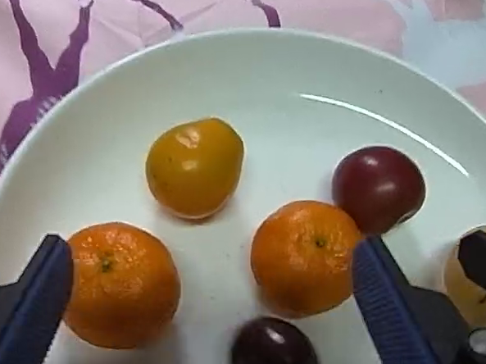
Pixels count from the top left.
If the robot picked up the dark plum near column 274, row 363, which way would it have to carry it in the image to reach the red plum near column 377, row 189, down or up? Up.
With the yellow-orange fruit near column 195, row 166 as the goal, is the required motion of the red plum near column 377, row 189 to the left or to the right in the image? Left.
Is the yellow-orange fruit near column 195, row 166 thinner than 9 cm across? Yes.
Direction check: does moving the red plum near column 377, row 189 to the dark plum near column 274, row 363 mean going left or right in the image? Left.
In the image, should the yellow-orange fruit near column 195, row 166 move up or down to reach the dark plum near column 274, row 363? Down.
